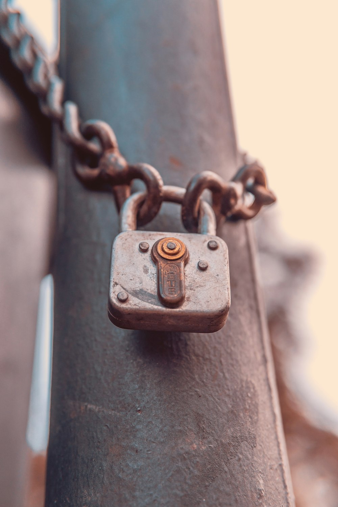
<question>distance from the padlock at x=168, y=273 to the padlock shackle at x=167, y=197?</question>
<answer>About 42 millimetres</answer>
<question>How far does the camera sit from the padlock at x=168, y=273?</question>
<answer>About 257 millimetres</answer>
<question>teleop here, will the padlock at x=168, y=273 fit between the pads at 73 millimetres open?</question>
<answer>Yes</answer>
